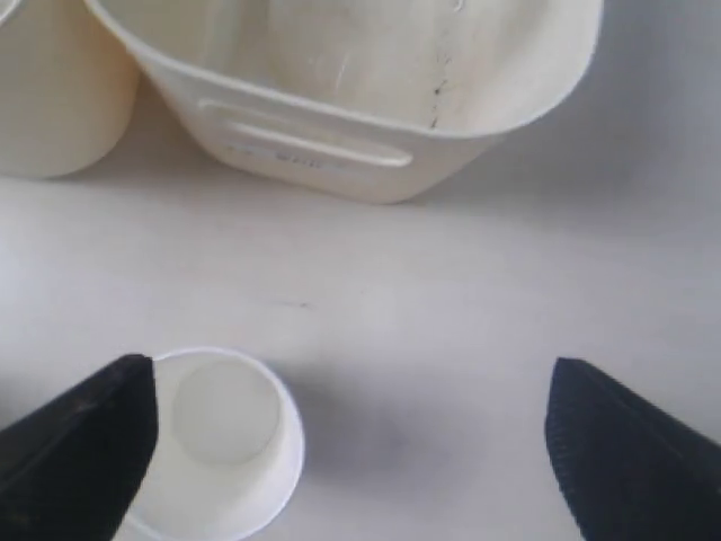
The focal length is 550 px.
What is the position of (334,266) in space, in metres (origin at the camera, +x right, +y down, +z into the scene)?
(-0.014, 0.011, 0.306)

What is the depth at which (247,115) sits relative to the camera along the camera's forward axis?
203 mm

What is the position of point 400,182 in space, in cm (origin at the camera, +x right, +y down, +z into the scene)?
(1.9, -2.9, 25.1)

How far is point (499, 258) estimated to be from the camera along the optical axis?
31.9 centimetres

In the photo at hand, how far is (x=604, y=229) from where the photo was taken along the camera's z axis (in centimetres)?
33.1

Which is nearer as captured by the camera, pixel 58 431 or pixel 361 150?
pixel 58 431

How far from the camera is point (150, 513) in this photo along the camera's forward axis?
0.687 feet

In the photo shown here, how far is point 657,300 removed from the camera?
32.8 cm

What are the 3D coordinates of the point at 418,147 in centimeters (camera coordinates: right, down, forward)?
(2.0, -3.4, 18.8)

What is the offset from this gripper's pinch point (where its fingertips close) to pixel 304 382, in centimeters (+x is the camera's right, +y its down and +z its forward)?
(-2.8, 4.0, 17.3)

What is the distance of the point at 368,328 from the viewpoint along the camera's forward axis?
30.3cm

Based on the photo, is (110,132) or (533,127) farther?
(533,127)

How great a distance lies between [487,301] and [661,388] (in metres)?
0.112

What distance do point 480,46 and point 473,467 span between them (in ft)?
0.751

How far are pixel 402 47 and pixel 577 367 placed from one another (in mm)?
260

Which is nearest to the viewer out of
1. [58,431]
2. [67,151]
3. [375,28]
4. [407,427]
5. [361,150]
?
[58,431]

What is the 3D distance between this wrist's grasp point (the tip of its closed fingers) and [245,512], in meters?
0.136

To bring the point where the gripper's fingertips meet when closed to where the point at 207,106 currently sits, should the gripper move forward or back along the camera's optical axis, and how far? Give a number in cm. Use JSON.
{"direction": "forward", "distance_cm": 7.9}

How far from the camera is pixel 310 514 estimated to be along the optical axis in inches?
11.19

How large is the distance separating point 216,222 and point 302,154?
88 mm

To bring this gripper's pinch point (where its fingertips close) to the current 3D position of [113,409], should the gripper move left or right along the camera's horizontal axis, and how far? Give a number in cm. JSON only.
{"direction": "left", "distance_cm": 4.3}

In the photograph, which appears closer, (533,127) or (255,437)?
(255,437)

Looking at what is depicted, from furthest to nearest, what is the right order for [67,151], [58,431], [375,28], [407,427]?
1. [375,28]
2. [407,427]
3. [67,151]
4. [58,431]

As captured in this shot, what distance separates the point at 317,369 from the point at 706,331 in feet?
0.751

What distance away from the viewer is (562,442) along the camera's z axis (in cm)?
11.3

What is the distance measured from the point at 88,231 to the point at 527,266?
0.241m

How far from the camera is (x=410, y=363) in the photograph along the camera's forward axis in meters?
0.303
